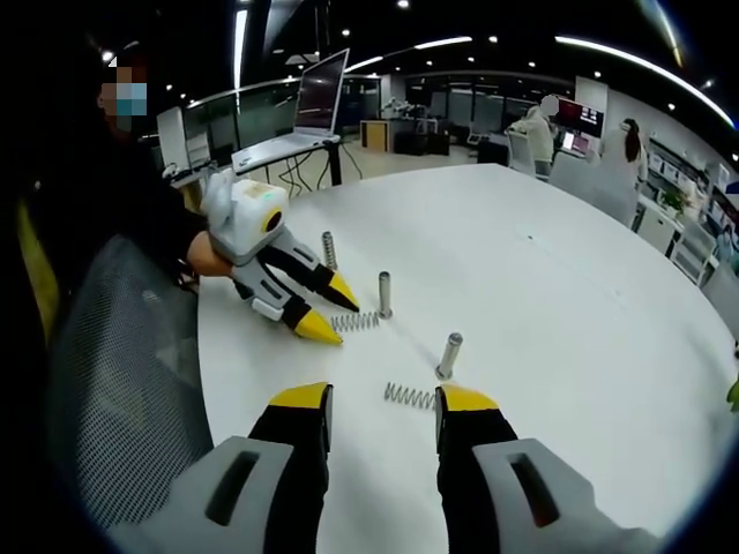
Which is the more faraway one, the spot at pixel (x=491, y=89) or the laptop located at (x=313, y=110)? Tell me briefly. the spot at pixel (x=491, y=89)
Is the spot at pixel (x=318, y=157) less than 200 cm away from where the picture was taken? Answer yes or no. no
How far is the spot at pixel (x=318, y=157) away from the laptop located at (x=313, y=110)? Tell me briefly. It's about 413.6 cm.
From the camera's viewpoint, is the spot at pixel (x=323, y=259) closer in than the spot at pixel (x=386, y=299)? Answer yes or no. no
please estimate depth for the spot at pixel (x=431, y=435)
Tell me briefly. Somewhere near 17.4 cm.
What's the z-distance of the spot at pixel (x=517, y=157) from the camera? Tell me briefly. Its depth is about 183.7 cm.
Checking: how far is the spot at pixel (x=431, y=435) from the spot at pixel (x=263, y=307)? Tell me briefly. Best guess: 19.3 cm.
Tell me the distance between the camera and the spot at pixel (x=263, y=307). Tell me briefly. Somewhere near 21.7 cm.
